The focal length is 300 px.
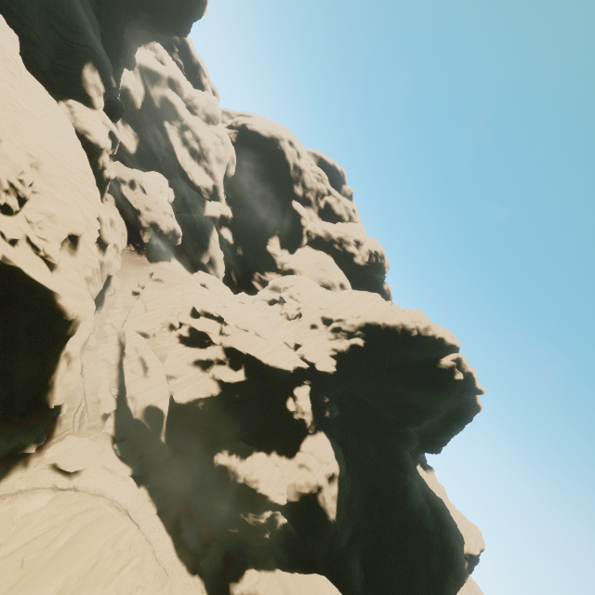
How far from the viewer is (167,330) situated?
42.2 meters

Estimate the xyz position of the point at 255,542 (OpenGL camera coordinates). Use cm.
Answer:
(-469, -2717, -3300)

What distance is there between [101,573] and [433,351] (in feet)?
143

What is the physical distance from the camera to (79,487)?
25734 mm

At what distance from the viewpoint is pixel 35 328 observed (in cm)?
2025

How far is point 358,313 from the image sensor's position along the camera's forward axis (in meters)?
47.8

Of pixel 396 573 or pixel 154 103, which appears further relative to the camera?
pixel 154 103

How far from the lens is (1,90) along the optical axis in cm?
2003

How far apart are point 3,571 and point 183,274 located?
4596 centimetres

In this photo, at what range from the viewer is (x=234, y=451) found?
34.9 metres

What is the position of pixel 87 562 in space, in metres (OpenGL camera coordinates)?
(-11.23, -14.21, -15.93)

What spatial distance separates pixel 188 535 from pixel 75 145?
139ft

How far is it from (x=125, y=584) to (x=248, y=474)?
743 inches

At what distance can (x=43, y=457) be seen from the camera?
24.4m

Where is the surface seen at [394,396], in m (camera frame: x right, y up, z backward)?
(15.27, -15.56, -46.75)

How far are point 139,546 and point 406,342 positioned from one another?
38.1m

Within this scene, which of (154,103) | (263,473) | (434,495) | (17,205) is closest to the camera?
(17,205)

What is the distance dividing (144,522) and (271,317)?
113ft

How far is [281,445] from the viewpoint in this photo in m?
38.2

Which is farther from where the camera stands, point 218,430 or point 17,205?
point 218,430

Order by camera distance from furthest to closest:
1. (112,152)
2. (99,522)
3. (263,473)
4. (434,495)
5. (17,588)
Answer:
(434,495), (112,152), (263,473), (99,522), (17,588)

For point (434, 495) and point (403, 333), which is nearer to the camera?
point (403, 333)

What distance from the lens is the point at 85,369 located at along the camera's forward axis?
32812mm
